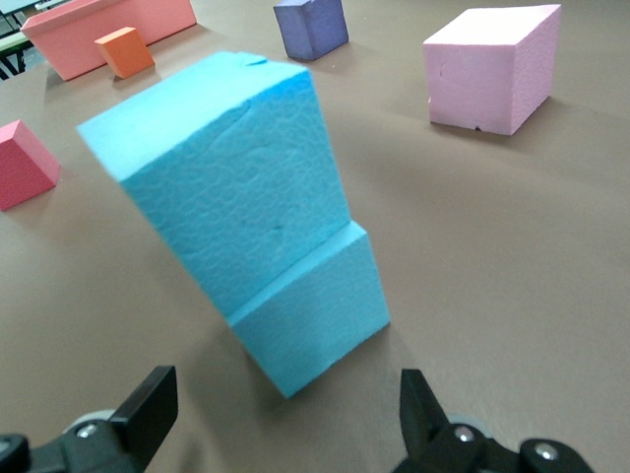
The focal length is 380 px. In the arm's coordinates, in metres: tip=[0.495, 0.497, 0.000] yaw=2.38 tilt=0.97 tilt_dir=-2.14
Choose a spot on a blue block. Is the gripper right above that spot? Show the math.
Blue block: at (325, 305)
Spot straight below the gripper: (292, 376)
Error right in the image: about 0.022 m
Error up in the image: about 0.015 m
Image right, in the arm's axes = (cos(yaw), sin(yaw)) = (cos(2.38), sin(2.38)) = (-0.724, 0.690)
Image up, in the arm's axes = (-sin(yaw), cos(yaw)) = (-0.690, -0.724)
Move = error right * image right + error up * image up = 0.022 * (-0.724, 0.690) + 0.015 * (-0.690, -0.724) = (-0.026, 0.004) m
Target = tip + move = (0.495, 0.497) + (-0.026, 0.004) = (0.469, 0.501) m
Distance to move = sqrt((-0.026)^2 + 0.004^2) = 0.026 m
Lined up (within 0.02 m)? 0.026 >= 0.02, so no
